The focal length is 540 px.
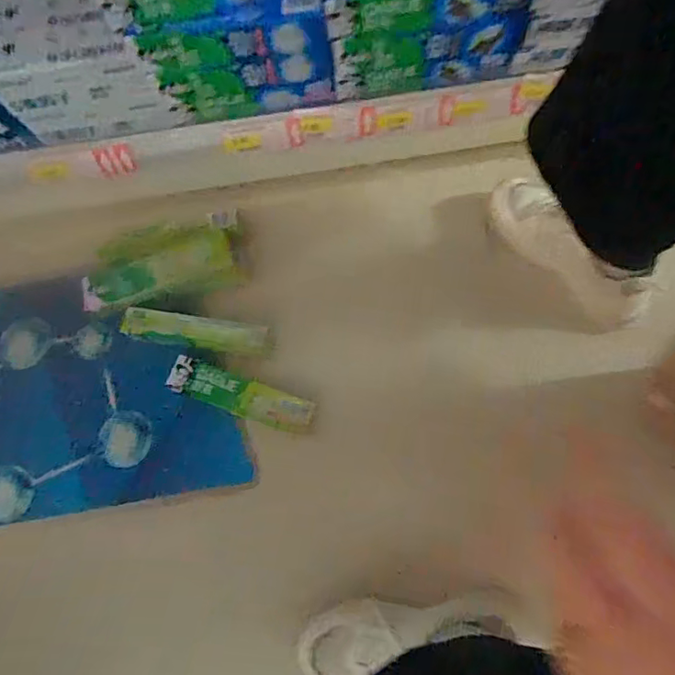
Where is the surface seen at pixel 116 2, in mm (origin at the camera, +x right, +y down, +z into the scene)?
(-186, -286, 460)

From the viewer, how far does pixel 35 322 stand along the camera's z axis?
2.487ft

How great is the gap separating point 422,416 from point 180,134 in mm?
457

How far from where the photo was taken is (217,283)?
711 millimetres

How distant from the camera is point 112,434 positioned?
711 mm

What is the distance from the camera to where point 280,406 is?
66.4 centimetres

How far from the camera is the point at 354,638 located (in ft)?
1.868

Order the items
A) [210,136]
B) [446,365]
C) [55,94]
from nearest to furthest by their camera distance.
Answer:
[55,94] < [210,136] < [446,365]

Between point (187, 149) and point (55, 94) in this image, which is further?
point (187, 149)

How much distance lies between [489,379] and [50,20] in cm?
63.0

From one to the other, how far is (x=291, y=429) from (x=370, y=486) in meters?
0.129

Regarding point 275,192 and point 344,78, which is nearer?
point 344,78

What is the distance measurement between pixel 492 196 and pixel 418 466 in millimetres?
384

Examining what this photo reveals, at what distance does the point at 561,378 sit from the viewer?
2.241ft

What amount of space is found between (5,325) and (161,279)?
238 millimetres

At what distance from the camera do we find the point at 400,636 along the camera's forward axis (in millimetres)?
557

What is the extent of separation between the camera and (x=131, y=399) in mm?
724

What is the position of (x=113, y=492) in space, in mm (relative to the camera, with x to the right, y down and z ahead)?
(-266, 185, 684)

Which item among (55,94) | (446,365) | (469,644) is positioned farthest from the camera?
(446,365)

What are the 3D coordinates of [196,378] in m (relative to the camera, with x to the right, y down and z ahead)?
(-0.169, 0.049, 0.679)

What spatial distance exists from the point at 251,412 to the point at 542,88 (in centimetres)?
51.6

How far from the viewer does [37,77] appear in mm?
531
